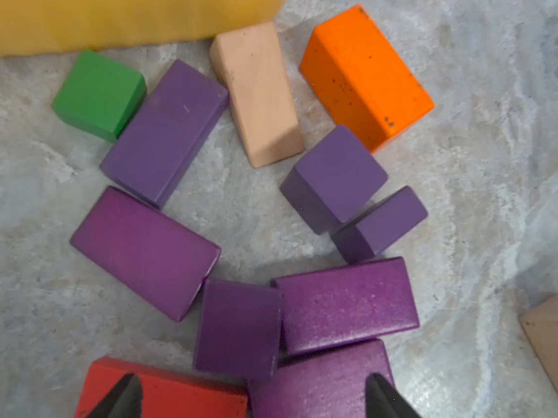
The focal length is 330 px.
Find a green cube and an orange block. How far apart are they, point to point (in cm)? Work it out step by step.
Green cube: pixel (99, 98), depth ≈ 14.5 cm
Orange block: pixel (364, 84), depth ≈ 14.7 cm
Gap across the image ≈ 11.7 cm
Depth gap = 14.7 - 14.5 = 0.2 cm
Total distance = sqrt(gap across the image^2 + depth gap^2) = sqrt(11.7^2 + 0.2^2) = 11.7 cm
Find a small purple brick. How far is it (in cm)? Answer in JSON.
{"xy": [135, 241], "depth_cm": 13.4}
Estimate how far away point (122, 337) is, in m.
0.14
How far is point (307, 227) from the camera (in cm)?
15.9
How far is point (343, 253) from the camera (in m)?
0.15
